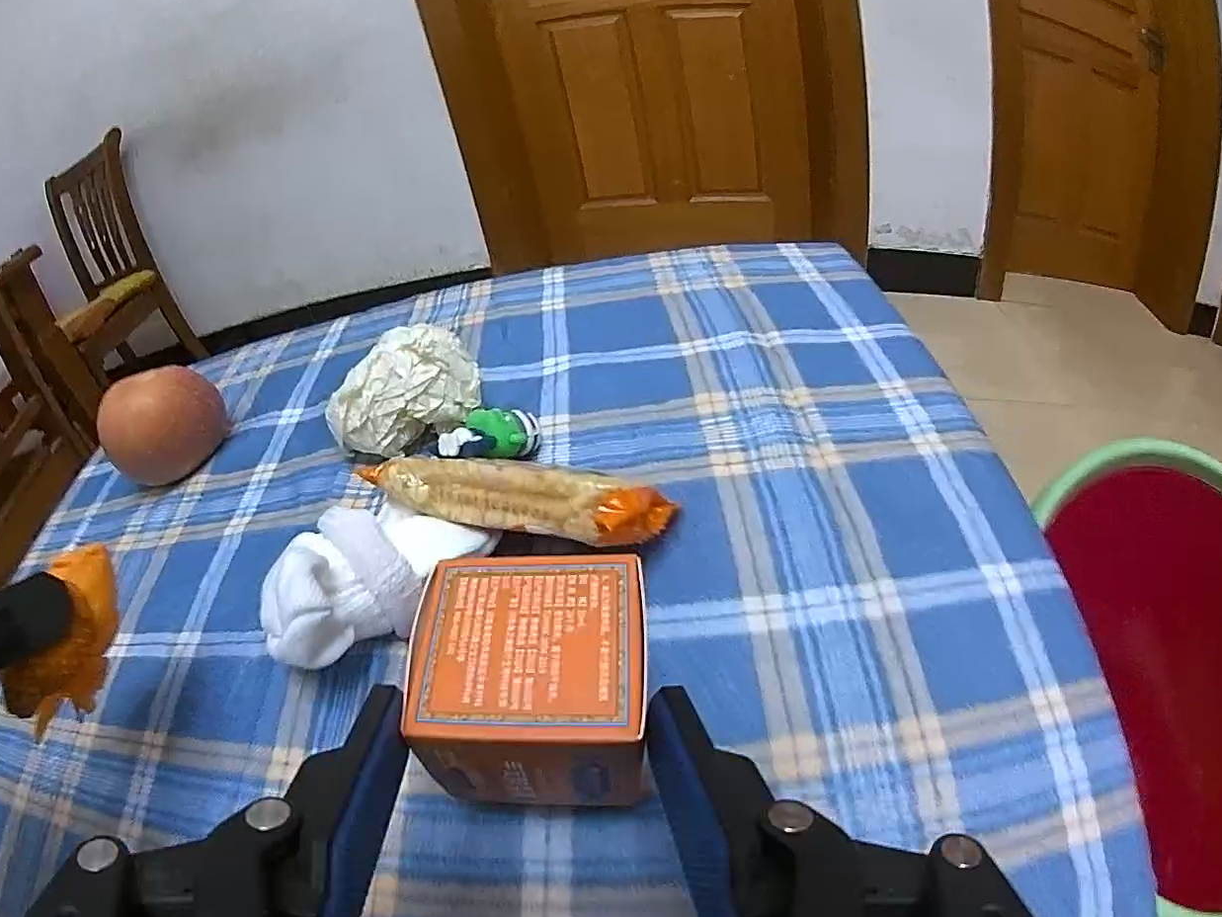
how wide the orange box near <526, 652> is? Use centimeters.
4.6cm.
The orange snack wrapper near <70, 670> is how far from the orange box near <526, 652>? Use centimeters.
12.9cm.
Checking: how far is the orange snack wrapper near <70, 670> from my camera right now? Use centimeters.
13.2cm.
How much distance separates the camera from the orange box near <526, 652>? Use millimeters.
118mm.
